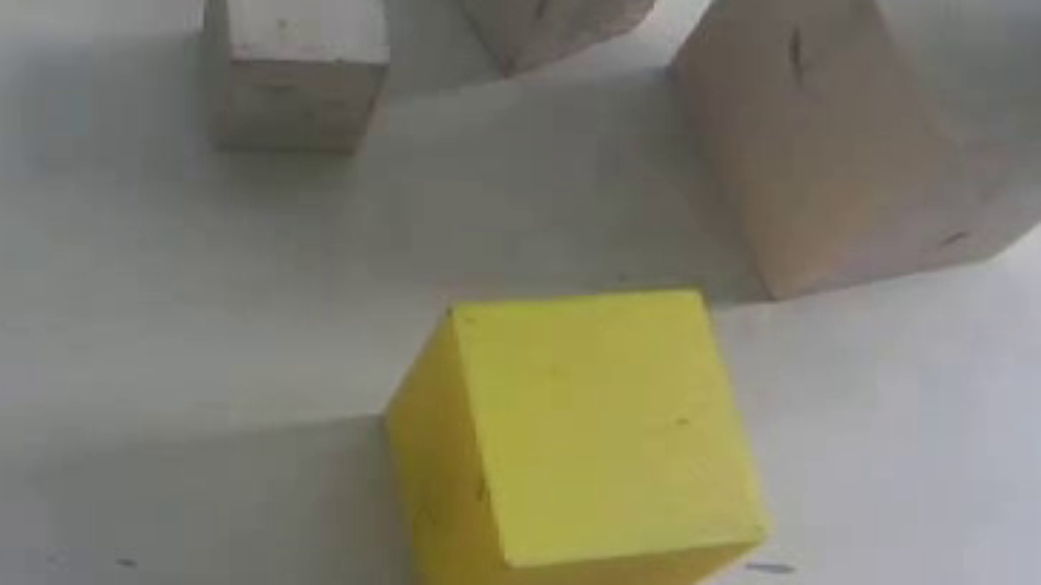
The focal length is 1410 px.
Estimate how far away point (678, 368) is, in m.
0.305
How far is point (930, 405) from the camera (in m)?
0.389
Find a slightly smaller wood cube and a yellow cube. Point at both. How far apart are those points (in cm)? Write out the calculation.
Slightly smaller wood cube: at (299, 44), depth ≈ 34.5 cm
Yellow cube: at (566, 434), depth ≈ 29.4 cm
Offset across the image ≈ 11.2 cm
Depth offset = 34.5 - 29.4 = 5.1 cm
Total distance = sqrt(offset across the image^2 + depth offset^2) = sqrt(11.2^2 + 5.1^2) = 12.3 cm
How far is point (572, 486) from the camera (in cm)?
29.0
